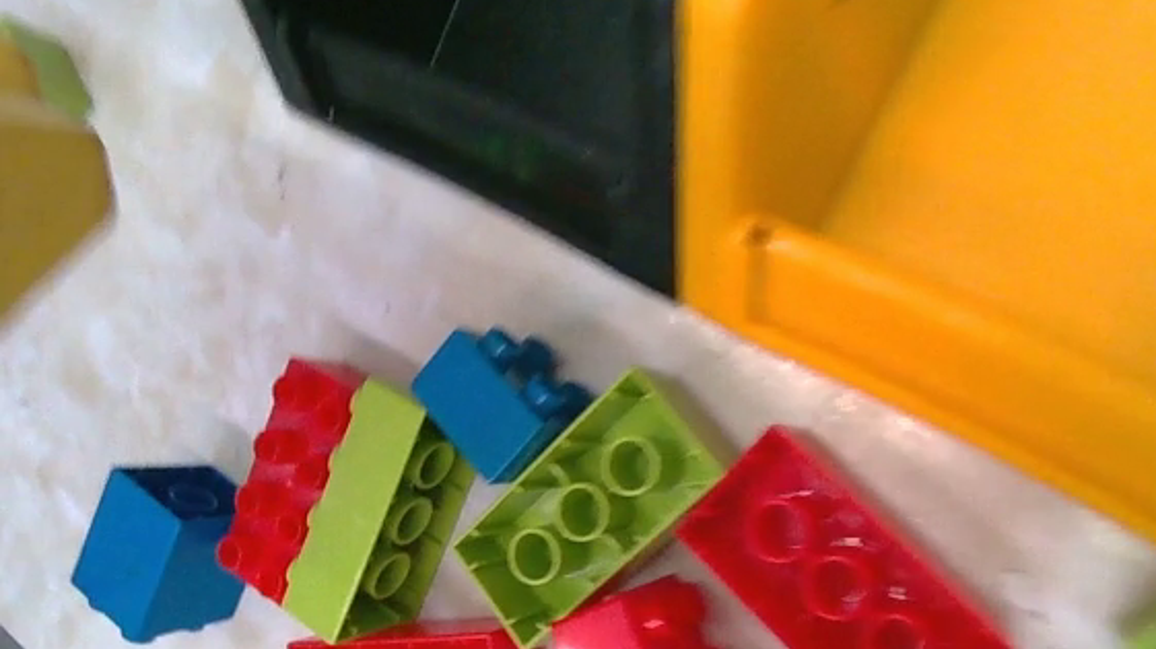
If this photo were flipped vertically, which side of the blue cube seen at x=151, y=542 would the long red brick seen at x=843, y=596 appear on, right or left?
Right
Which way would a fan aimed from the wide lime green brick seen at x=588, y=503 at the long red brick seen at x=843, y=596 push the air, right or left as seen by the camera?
Right
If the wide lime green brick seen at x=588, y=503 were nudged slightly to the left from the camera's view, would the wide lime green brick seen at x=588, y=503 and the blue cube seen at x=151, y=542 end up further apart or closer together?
Closer together
